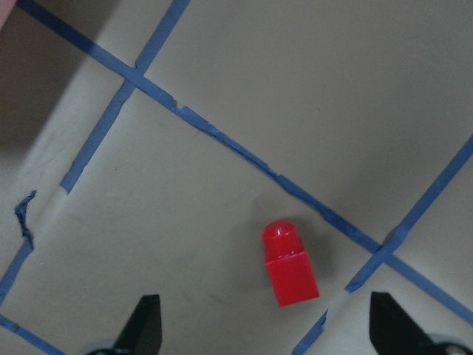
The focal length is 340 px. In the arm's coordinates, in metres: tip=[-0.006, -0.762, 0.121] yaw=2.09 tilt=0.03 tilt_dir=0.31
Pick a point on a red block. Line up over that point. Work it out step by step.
Red block: at (288, 264)
Spot straight below the gripper: (254, 229)
Offset right in the picture ≈ 0.023 m
Offset up in the picture ≈ -0.018 m
Picture right, in the arm's axes = (cos(yaw), sin(yaw)) = (cos(2.09), sin(2.09)) = (-0.496, 0.868)
Picture up, in the arm's axes = (-sin(yaw), cos(yaw)) = (-0.868, -0.496)
Move = offset right * picture right + offset up * picture up = 0.023 * (-0.496, 0.868) + (-0.018) * (-0.868, -0.496) = (0.004, 0.029) m
New position = tip + move = (-0.006, -0.762) + (0.004, 0.029) = (-0.002, -0.733) m
Length of the move = sqrt(0.004^2 + 0.029^2) = 0.029 m
Lined up already (within 0.02 m)? 0.029 >= 0.02, so no
